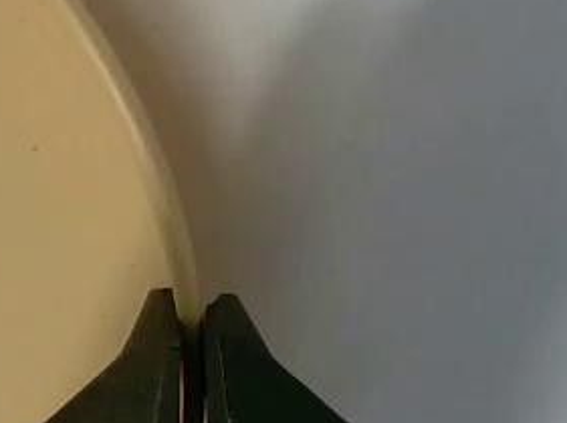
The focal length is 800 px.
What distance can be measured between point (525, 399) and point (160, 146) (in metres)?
0.089

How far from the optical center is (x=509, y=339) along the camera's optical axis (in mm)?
159

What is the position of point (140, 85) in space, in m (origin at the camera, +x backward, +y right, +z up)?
(-0.156, -0.029, 0.025)

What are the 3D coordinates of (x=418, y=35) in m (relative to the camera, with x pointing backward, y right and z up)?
(-0.142, 0.024, 0.031)

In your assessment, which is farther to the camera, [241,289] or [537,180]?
[241,289]

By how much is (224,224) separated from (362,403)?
0.159ft

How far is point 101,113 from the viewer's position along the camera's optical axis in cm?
14.9

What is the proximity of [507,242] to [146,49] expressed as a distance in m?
0.078

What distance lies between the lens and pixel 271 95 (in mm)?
151

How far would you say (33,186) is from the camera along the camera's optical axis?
0.160 meters

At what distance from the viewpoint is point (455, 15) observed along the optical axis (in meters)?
0.140

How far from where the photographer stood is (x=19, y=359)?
177mm

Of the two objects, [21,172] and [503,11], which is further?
[21,172]

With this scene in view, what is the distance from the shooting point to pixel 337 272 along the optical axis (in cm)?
16.2

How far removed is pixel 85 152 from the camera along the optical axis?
0.154 m

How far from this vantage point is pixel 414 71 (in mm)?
144

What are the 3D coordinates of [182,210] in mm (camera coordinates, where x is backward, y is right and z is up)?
(-164, -21, 0)

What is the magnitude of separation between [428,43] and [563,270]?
0.049 m

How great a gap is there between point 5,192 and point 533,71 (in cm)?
10.6

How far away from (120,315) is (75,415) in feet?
0.258
